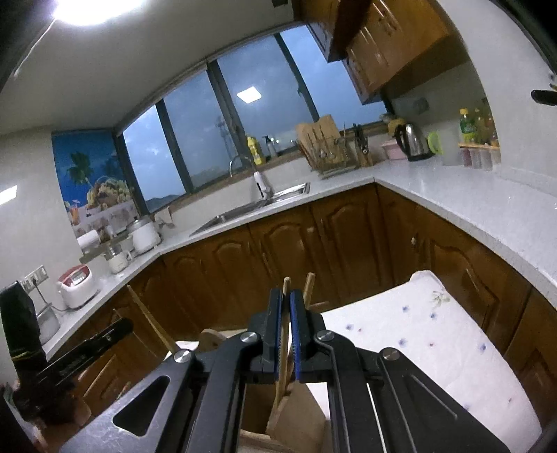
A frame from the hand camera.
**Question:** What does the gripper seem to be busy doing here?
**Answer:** Handling a thin stick at a brown container

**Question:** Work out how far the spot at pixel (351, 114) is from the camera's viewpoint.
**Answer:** Roughly 1.32 m

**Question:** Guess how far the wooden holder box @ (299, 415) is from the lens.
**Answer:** Roughly 0.13 m

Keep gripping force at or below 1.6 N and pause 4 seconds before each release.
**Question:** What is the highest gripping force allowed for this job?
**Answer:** 1.6 N

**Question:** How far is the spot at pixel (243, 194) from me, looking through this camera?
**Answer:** Roughly 1.50 m

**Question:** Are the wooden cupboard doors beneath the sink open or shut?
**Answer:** Shut

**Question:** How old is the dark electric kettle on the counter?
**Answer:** Can't tell from the photo

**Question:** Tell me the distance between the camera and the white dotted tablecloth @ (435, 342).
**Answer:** Roughly 0.21 m

